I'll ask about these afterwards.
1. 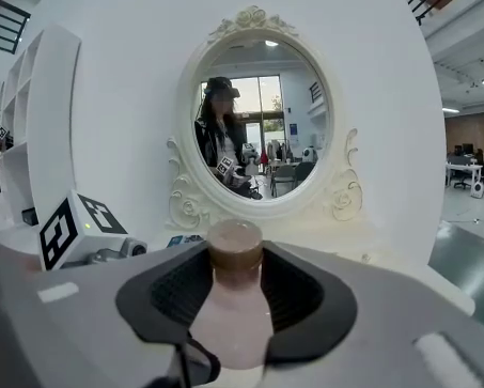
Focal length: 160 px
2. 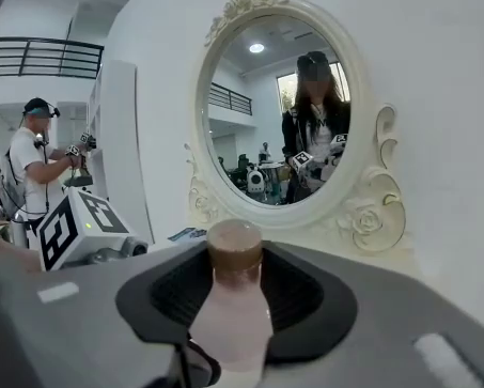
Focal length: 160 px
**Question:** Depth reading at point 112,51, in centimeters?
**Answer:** 131.0 centimetres

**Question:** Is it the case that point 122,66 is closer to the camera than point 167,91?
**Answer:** no

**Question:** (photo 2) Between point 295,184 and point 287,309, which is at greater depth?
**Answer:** point 295,184

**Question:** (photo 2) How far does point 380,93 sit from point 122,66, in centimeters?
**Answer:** 142.4 centimetres

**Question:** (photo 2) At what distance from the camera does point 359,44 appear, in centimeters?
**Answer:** 19.5 centimetres

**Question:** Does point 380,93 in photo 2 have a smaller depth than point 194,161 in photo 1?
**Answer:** yes

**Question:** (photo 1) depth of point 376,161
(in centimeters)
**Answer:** 44.7 centimetres

